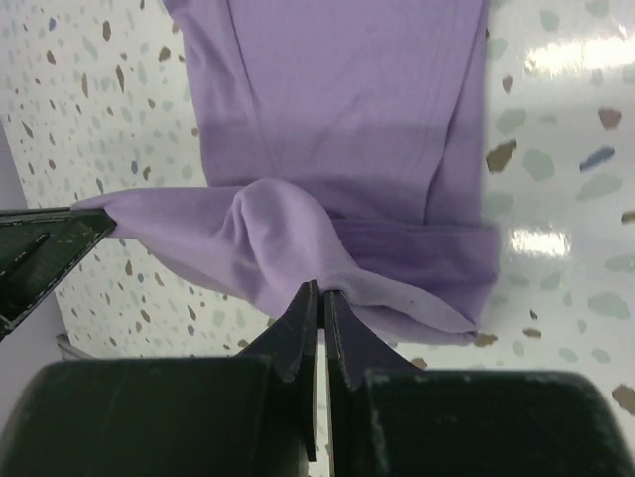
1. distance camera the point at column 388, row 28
approximately 23.4 cm
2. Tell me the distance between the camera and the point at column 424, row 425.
approximately 3.0 cm
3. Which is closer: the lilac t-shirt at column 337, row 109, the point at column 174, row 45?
the lilac t-shirt at column 337, row 109
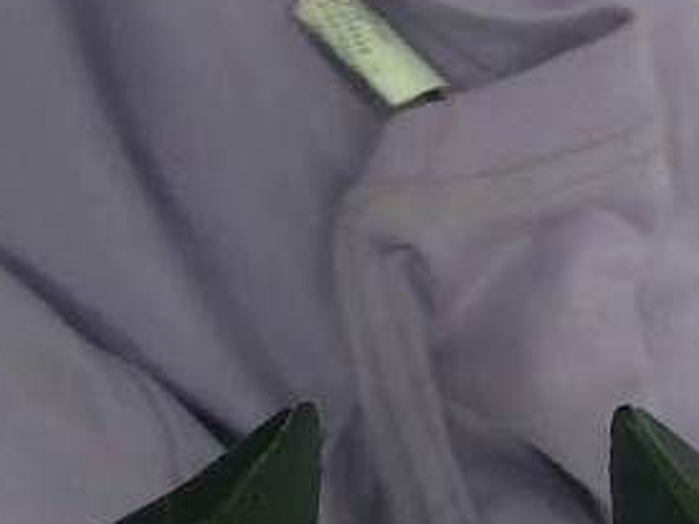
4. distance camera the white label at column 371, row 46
approximately 20.1 cm
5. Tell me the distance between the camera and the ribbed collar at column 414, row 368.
approximately 18.9 cm
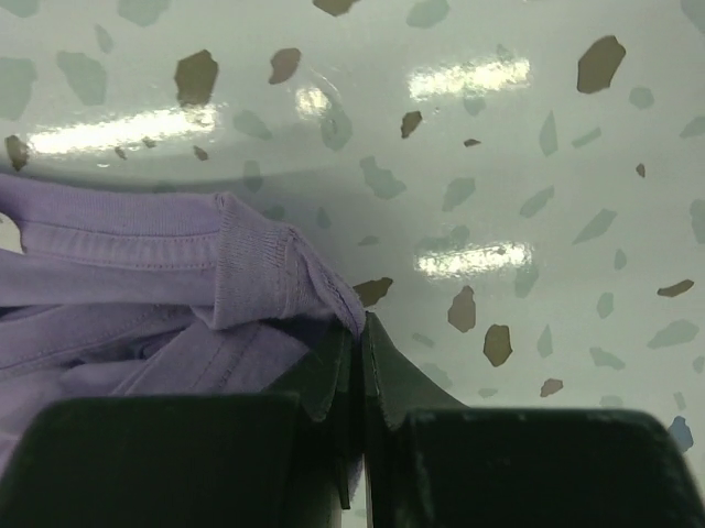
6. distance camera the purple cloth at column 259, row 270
approximately 14.3 cm
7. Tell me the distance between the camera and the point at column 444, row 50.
approximately 14.7 cm
